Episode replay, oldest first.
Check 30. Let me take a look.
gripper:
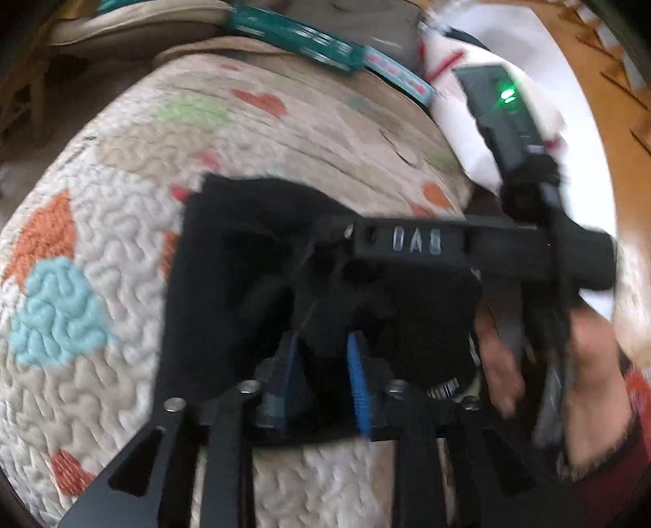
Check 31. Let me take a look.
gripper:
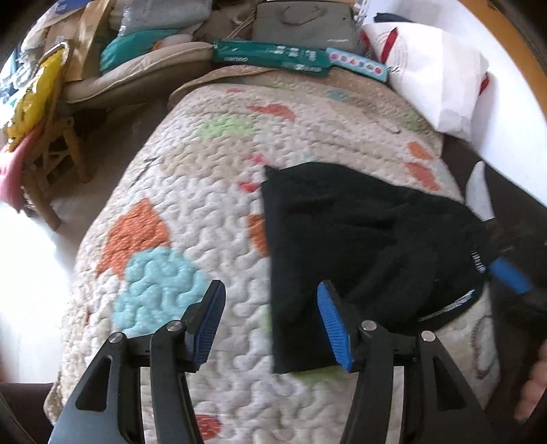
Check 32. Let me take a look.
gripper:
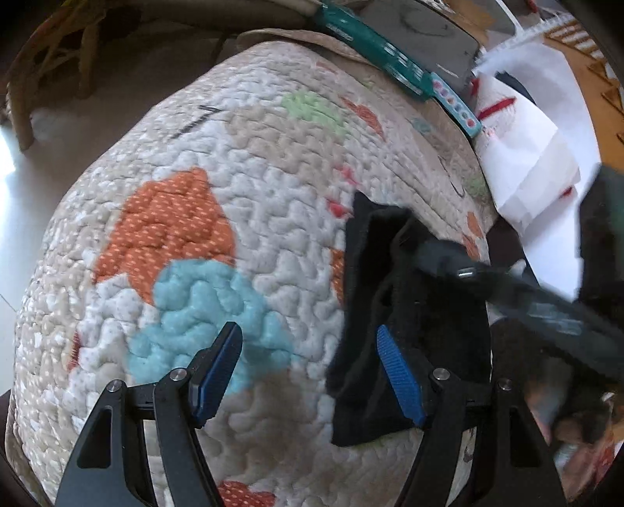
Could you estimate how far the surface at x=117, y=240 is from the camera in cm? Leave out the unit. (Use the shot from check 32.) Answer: 10.8
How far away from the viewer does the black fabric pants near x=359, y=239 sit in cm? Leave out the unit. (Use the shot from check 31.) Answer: 18.6
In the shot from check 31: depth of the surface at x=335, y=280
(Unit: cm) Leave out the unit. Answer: 16.3
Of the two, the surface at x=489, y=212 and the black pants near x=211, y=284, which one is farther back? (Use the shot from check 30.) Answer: surface at x=489, y=212
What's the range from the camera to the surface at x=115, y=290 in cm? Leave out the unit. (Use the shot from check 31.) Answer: 14.5
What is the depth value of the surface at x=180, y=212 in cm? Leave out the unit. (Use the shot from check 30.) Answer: 17.6
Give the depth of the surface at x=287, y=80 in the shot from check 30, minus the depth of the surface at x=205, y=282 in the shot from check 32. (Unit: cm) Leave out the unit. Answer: 24.6
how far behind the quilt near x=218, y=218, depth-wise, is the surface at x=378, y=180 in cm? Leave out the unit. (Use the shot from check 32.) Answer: 13.5
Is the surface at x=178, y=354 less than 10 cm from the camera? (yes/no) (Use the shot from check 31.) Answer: Yes
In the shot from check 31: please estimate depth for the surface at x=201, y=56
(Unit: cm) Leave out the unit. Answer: 39.6
